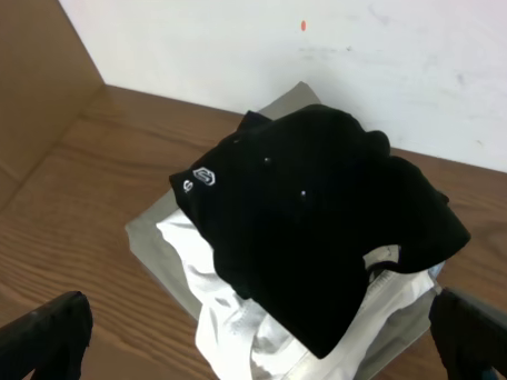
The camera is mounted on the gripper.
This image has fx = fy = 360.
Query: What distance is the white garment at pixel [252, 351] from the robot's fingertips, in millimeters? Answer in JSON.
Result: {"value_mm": 218}
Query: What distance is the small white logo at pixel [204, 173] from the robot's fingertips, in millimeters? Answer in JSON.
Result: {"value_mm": 258}
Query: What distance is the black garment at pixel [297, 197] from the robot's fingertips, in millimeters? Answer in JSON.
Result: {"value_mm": 222}
